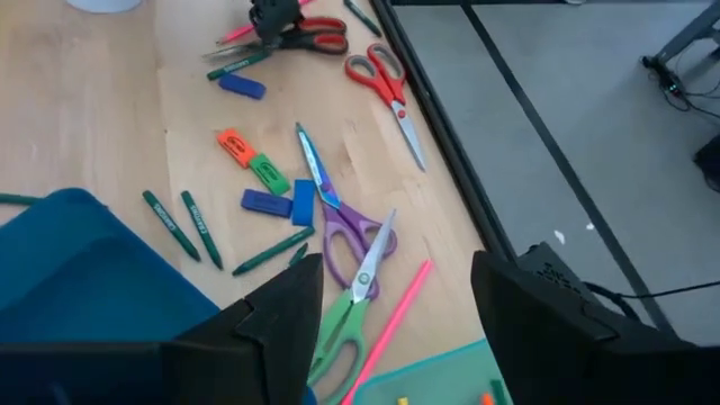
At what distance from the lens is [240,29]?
0.458m

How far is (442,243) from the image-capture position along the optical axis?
0.385 metres

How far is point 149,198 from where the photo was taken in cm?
34.1

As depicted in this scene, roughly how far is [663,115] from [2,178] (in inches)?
100.90

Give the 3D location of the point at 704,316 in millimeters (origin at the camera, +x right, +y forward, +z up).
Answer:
(1329, 1400, -435)

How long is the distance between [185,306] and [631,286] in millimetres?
1634

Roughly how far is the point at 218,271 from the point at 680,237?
1946 mm

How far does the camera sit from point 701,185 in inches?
68.36

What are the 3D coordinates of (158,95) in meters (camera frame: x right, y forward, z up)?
(-0.226, 0.401, 0.121)

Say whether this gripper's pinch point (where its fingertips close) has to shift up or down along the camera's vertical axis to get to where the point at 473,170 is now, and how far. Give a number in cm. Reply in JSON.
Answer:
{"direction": "up", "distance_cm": 5.7}

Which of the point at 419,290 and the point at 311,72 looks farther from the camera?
the point at 311,72

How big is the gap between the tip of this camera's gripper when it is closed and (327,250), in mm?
247

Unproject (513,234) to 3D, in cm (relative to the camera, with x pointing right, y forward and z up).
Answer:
(58.2, 139.2, -11.6)

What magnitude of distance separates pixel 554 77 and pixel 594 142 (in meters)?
0.423

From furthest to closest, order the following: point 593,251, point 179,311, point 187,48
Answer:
point 593,251 → point 187,48 → point 179,311

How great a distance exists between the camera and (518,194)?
4.886ft

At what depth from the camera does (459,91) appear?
5.606 ft

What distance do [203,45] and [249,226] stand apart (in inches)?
9.91

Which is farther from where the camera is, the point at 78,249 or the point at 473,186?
the point at 473,186

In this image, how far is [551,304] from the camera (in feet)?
0.232

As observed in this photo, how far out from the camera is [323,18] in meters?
0.481

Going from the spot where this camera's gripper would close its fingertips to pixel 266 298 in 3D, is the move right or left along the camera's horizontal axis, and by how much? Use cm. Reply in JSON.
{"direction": "left", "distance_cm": 3.0}

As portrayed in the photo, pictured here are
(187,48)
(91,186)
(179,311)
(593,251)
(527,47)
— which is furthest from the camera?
(527,47)

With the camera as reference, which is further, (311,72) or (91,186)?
(311,72)

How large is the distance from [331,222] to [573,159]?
5.391ft

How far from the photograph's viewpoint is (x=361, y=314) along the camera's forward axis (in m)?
0.323

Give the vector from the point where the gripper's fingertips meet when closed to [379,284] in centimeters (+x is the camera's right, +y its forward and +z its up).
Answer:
(0.7, 24.2, -5.8)
